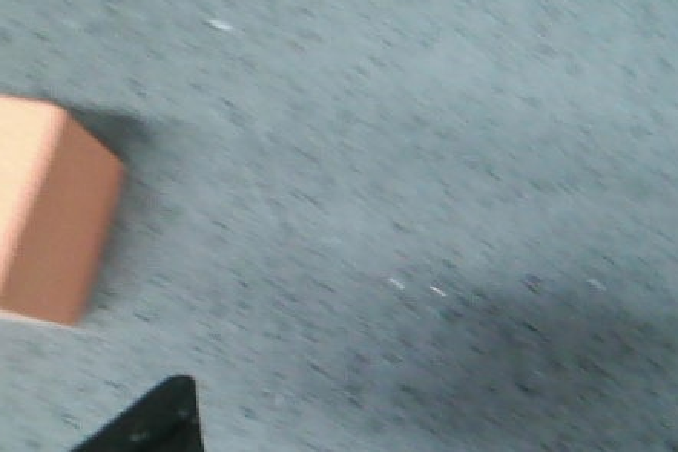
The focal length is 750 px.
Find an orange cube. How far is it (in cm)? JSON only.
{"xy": [22, 224], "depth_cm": 20.6}
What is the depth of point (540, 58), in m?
0.30
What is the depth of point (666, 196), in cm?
29.6
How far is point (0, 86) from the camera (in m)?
0.27
